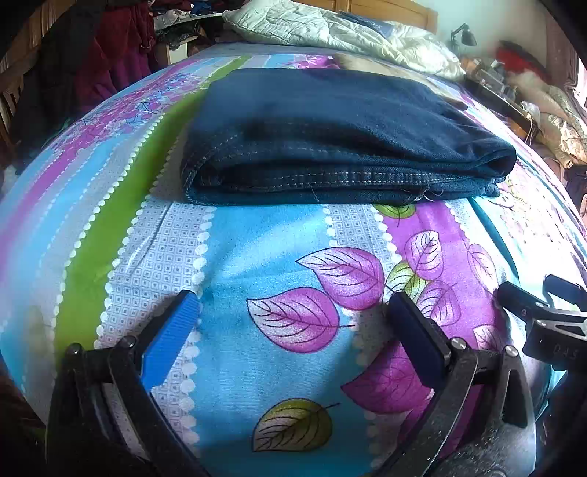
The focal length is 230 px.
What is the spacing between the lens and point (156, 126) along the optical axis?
0.694 ft

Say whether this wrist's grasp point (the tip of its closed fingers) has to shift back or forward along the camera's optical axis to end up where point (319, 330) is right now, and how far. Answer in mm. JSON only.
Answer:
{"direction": "back", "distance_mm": 35}

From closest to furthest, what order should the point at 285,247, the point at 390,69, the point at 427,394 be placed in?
1. the point at 427,394
2. the point at 285,247
3. the point at 390,69

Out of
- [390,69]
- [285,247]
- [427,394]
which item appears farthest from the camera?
[390,69]

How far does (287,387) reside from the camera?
7.7cm

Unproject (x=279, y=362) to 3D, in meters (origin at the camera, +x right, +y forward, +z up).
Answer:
(-0.005, 0.084, -0.054)

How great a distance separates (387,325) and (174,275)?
11.2cm

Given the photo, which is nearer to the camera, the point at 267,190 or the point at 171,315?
the point at 171,315

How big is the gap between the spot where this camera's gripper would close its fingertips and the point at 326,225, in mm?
46

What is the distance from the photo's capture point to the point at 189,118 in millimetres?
220

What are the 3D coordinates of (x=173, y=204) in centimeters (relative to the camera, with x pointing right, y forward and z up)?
(-8.2, 13.9, 2.0)

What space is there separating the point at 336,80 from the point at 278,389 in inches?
13.02

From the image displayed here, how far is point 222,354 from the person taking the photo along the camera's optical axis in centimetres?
8.4

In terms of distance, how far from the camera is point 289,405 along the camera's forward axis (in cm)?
7.2

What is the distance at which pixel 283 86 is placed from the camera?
0.719 feet

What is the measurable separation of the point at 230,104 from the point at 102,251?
6.03 inches

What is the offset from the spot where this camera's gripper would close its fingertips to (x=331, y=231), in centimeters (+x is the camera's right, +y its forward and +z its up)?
(2.4, 0.5, 3.7)

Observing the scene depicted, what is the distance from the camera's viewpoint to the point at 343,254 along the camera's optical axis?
0.12 meters

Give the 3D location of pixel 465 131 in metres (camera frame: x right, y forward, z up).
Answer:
(0.192, 0.175, 0.114)

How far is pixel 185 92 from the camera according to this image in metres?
0.29

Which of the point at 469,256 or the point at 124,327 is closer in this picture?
the point at 124,327

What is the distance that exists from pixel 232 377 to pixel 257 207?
0.333 feet

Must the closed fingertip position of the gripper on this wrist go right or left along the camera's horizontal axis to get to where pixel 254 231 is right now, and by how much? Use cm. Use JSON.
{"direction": "left", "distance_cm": 2.2}

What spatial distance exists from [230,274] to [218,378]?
0.173 ft

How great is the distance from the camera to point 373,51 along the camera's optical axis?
2.495ft

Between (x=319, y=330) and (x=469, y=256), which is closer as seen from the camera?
(x=319, y=330)

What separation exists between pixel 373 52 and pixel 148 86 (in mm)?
984
